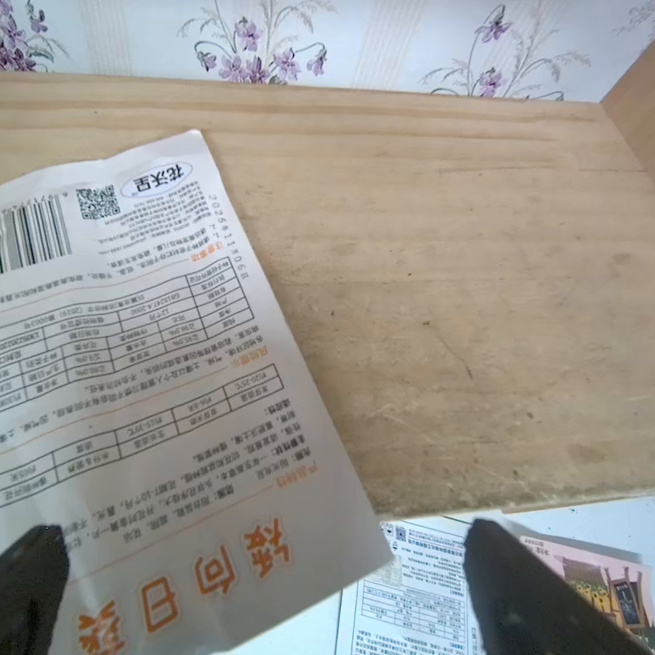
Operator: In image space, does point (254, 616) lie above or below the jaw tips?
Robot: In the shot, point (254, 616) is below the jaw tips.
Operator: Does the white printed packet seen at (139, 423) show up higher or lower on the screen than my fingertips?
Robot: The white printed packet seen at (139, 423) is higher in the image.
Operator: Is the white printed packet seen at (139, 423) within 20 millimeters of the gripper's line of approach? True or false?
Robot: False
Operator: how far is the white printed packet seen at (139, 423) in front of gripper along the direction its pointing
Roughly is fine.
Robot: Looks like 0.04 meters.
